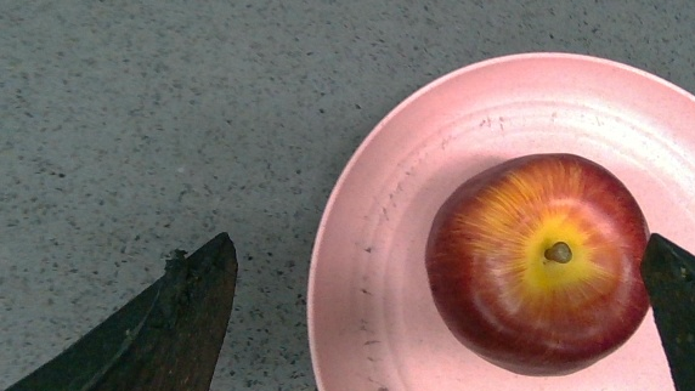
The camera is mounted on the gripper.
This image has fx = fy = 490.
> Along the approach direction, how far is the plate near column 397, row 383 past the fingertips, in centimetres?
4.9 cm
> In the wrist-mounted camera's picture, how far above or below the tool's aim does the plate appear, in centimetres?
11.3 cm down
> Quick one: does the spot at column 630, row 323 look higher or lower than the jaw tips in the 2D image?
lower
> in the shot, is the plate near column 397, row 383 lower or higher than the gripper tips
lower
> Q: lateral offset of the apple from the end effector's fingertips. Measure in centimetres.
3.8 cm to the right
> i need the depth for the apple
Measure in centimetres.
15.7 cm
